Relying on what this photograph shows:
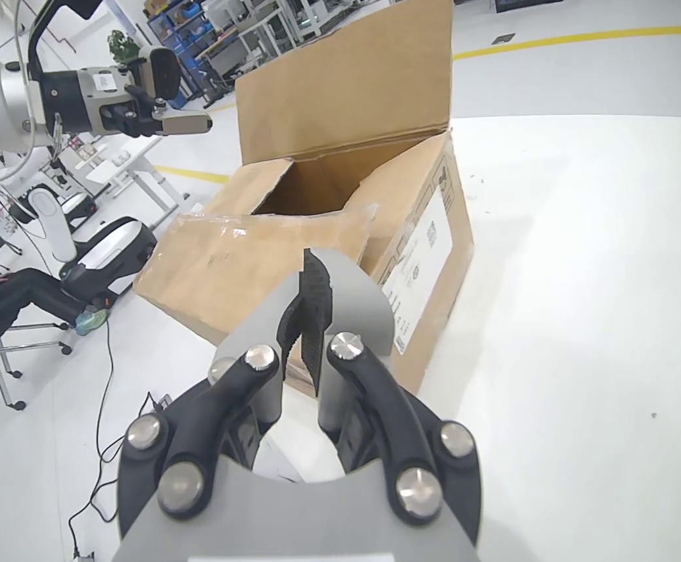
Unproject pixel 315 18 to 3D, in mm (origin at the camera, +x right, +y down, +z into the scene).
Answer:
(-347, -3643, 4135)

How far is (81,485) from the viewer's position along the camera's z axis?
117.3 centimetres

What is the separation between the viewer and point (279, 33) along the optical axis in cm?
447.7

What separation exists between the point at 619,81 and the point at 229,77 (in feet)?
17.682

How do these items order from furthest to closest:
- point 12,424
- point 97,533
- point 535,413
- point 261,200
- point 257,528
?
point 12,424 → point 97,533 → point 261,200 → point 535,413 → point 257,528

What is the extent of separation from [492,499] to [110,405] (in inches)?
68.75

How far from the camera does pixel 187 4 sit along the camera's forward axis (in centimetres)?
480.6

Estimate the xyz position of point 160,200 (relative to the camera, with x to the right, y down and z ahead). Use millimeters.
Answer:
(-1591, -707, 2602)

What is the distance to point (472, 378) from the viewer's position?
0.307 m

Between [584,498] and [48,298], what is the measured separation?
8.383ft

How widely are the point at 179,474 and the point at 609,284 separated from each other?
0.375m

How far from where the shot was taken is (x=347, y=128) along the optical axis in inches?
13.32

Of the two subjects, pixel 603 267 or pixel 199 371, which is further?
pixel 199 371

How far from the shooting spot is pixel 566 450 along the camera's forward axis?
0.806 ft

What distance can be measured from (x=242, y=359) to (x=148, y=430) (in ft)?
0.086

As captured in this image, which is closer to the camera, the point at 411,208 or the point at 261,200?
the point at 411,208

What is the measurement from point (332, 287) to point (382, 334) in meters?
0.021

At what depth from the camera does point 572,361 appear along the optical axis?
0.920 feet

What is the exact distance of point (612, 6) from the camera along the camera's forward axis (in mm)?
1707

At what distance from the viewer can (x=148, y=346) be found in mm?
1577

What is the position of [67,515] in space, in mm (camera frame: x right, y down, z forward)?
(-1085, 947, 1102)

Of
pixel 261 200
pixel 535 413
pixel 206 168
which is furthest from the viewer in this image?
pixel 206 168

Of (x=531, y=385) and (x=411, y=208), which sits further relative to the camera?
(x=531, y=385)
